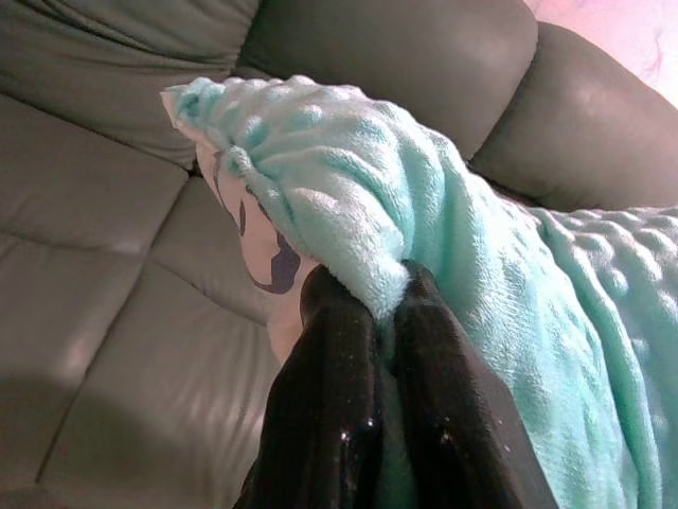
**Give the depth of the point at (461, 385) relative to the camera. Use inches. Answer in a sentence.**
From the lens, the point at (461, 385) is about 2.4 inches away.

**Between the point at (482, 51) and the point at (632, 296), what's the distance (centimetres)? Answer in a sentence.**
The 3D distance between the point at (482, 51) and the point at (632, 296) comes to 83.3 centimetres.

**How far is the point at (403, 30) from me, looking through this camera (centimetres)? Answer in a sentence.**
The depth of the point at (403, 30) is 81.8 centimetres.

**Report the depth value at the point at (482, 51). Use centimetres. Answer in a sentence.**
Seen from the camera, the point at (482, 51) lies at a depth of 85.4 centimetres.

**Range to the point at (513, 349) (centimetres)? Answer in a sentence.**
The z-distance from the camera to the point at (513, 349) is 9.7 centimetres.

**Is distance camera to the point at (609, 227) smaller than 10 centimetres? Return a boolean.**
False

